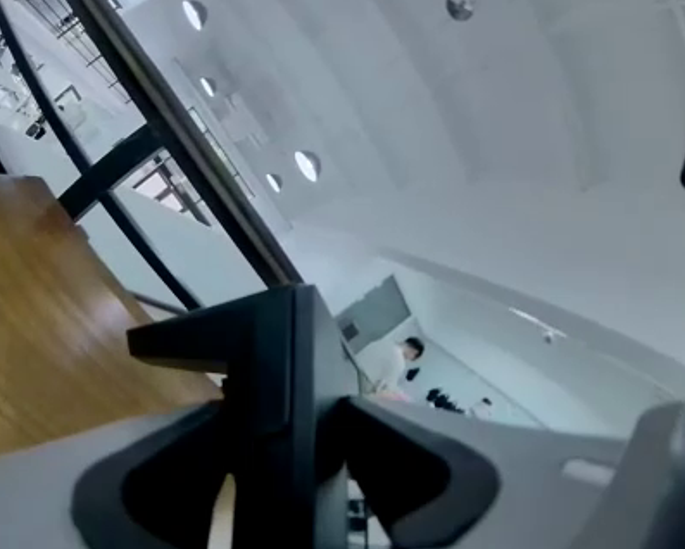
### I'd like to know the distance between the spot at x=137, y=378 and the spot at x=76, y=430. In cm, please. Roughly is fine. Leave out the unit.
18

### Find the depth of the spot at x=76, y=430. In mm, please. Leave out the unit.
178

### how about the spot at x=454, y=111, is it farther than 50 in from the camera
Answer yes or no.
yes

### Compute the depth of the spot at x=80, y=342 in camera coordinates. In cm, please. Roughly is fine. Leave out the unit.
26

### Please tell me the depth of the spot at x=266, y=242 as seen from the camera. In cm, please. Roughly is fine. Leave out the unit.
62

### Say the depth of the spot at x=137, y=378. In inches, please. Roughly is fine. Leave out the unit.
14

